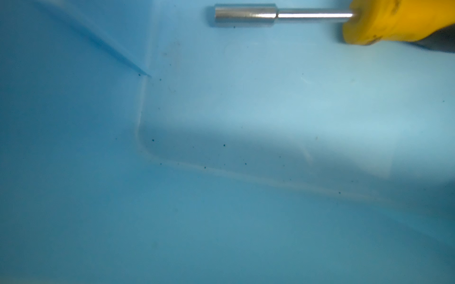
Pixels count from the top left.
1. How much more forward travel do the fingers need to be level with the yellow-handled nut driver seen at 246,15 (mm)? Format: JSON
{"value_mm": 33}
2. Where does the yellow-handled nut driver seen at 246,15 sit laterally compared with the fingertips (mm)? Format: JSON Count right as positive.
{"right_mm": 10}
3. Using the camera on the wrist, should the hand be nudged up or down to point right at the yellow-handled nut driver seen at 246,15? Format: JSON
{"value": "up"}
